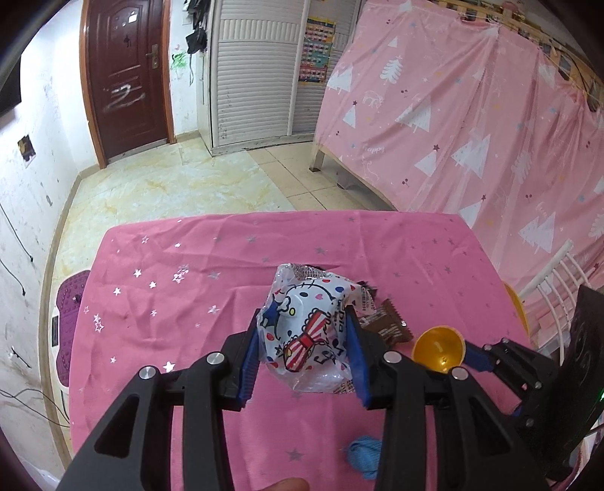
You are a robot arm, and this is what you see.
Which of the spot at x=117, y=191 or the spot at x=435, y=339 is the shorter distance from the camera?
the spot at x=435, y=339
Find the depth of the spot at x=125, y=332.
0.164 metres
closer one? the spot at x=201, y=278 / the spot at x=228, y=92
the spot at x=201, y=278
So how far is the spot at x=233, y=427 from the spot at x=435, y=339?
0.172 metres
